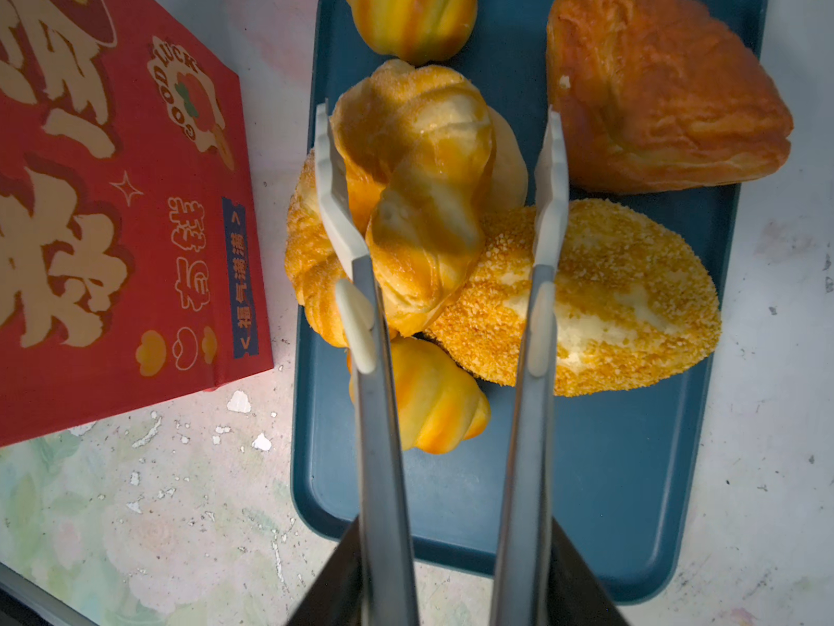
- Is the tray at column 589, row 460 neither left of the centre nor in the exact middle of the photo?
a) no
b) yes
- b
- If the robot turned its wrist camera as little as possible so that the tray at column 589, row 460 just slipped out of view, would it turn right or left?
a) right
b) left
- b
